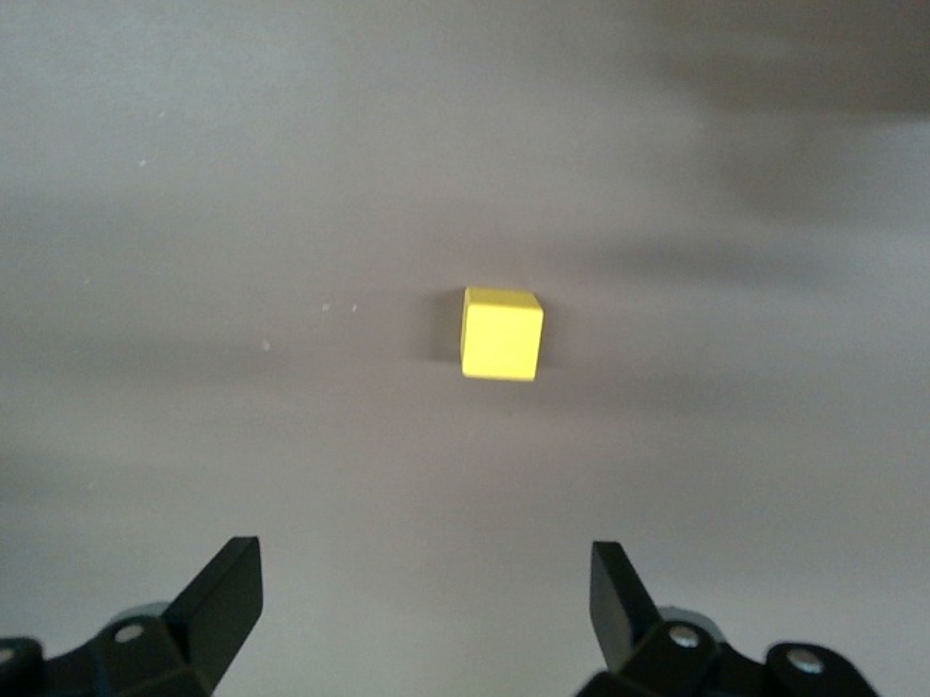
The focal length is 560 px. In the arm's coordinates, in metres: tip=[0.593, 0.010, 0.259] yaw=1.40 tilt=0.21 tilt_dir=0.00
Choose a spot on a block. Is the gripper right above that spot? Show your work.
Block: pixel (502, 320)
Going straight down, the gripper lands at: (436, 316)
Offset right in the image ≈ 0.043 m
Offset up in the image ≈ 0.009 m
Image right, in the arm's axes = (cos(yaw), sin(yaw)) = (cos(1.40), sin(1.40)) = (0.170, 0.985)
Image up, in the arm's axes = (-sin(yaw), cos(yaw)) = (-0.985, 0.170)
Move = offset right * image right + offset up * image up = 0.043 * (0.170, 0.985) + 0.009 * (-0.985, 0.170) = (-0.002, 0.044) m
Target = tip + move = (0.593, 0.010) + (-0.002, 0.044) = (0.591, 0.054) m
Distance to move = sqrt((-0.002)^2 + 0.044^2) = 0.044 m
Lined up (within 0.02 m)? 0.044 >= 0.02, so no
